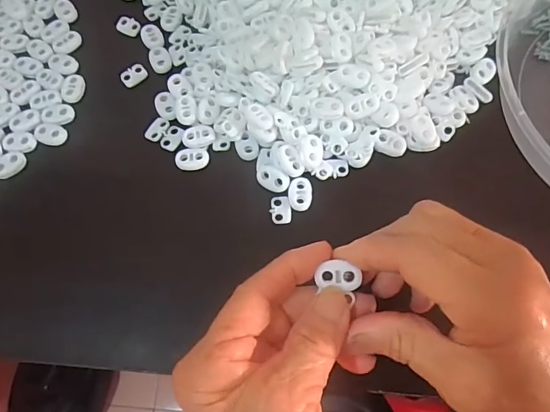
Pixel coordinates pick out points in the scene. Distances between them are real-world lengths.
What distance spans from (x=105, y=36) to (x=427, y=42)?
0.24 meters

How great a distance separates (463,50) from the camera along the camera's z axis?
1.018ft

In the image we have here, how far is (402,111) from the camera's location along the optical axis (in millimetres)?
288

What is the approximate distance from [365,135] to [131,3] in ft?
0.72

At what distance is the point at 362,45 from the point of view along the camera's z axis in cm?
29.2

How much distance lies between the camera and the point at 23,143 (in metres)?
0.30

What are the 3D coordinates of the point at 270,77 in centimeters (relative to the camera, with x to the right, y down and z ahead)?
(-0.3, -8.8, 29.8)

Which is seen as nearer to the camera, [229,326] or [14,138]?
[229,326]

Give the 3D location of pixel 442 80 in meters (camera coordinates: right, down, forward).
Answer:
(0.118, -0.088, 0.303)

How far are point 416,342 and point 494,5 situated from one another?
0.26 metres

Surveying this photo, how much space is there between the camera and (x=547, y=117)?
29.5cm

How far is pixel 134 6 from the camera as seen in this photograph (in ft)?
1.15

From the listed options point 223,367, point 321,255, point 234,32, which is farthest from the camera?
point 234,32

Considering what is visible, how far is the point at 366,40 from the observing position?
0.29m

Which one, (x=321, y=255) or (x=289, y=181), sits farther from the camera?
(x=289, y=181)

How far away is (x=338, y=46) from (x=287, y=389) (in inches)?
8.55

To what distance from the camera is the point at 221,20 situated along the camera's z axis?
31.4cm

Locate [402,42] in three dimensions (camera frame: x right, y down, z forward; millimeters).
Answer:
(87, -111, 294)

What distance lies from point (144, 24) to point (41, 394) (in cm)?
85.3

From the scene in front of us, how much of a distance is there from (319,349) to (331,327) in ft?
0.04

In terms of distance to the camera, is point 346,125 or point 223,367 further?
point 346,125

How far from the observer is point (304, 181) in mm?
285

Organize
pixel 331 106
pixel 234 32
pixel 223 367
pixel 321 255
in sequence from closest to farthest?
1. pixel 223 367
2. pixel 321 255
3. pixel 331 106
4. pixel 234 32
